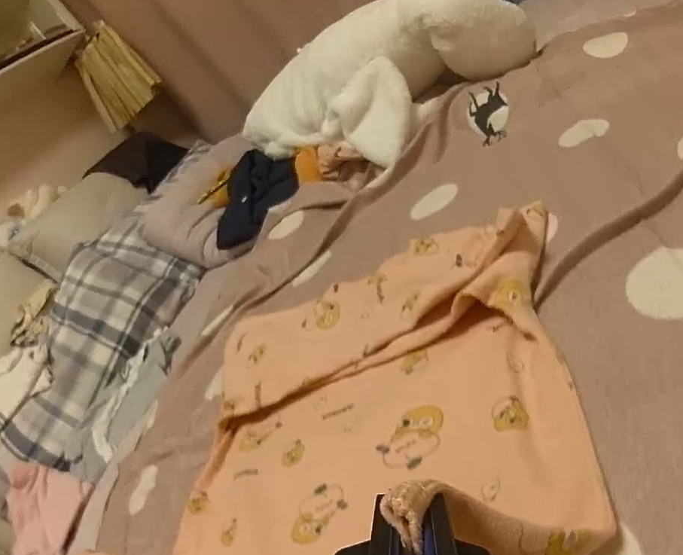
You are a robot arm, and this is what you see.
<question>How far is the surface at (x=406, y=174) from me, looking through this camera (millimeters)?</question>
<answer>Around 658 millimeters</answer>
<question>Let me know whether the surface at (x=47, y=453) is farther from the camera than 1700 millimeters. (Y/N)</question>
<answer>N</answer>
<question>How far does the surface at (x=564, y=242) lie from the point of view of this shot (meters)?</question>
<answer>Around 0.336 meters</answer>
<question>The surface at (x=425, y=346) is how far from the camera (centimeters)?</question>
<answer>Around 33.2 centimeters</answer>
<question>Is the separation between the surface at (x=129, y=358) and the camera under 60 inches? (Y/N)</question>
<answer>Y</answer>
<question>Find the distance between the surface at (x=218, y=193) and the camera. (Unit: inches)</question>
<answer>Around 40.7 inches</answer>
